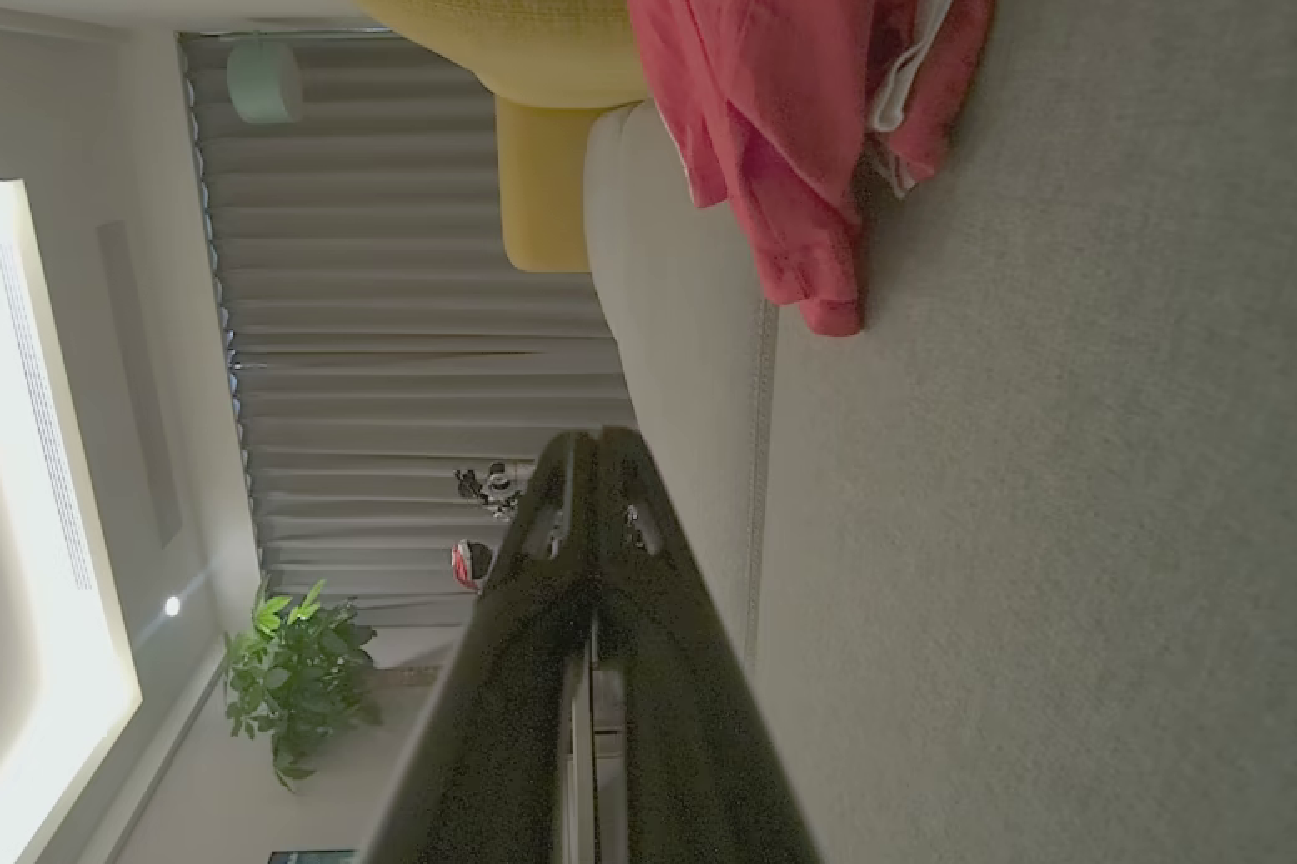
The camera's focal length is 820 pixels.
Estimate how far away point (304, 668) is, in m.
3.492
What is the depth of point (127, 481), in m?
3.518
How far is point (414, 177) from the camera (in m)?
3.722
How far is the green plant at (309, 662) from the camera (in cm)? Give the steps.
Actual size ≈ 67.2 cm
Edge pixels: (231, 723), (361, 624)
Size in pixels = sqrt((361 - 231)^2 + (723 - 624)^2) = 163 px
Depth = focal length * actual size / size in pixels = 820 * 67.2 / 163 = 338.1 cm
